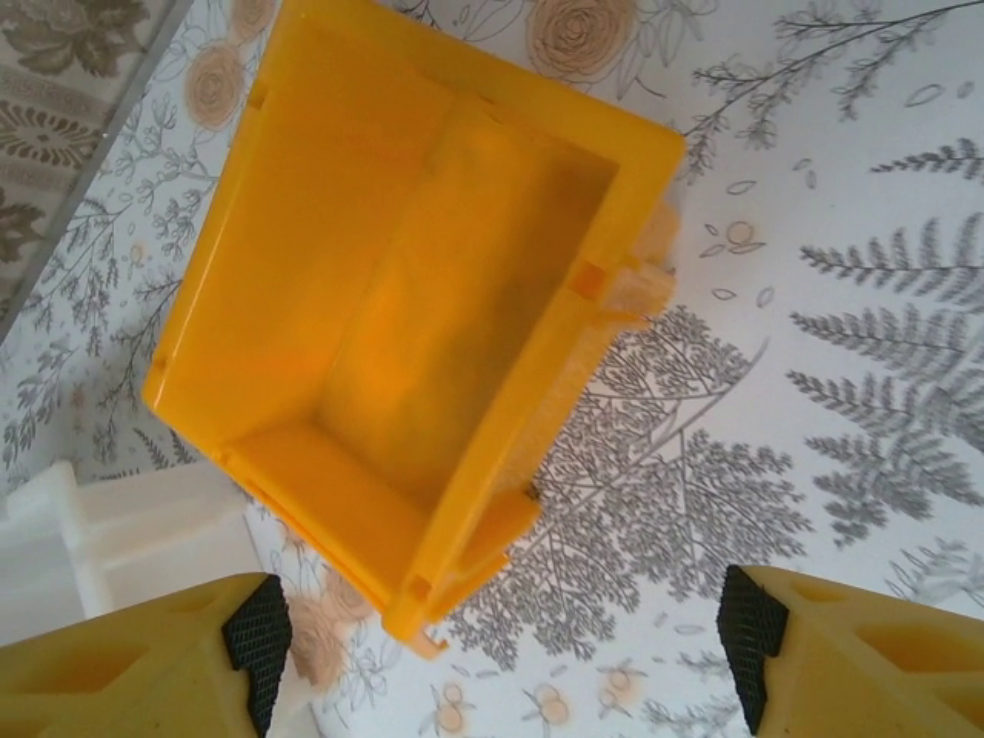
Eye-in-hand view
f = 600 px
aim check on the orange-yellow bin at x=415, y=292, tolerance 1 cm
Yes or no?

no

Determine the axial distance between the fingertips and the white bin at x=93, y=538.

Close to 10.2 cm.

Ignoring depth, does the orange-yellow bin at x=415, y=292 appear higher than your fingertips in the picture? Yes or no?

Yes.

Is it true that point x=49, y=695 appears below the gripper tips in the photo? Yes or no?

Yes.

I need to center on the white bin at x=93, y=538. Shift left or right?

Left!

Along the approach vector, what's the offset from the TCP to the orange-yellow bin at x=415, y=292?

16.0 cm or so.

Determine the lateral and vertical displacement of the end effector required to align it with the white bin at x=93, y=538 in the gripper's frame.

It's 14.8 cm to the left and 7.7 cm down.

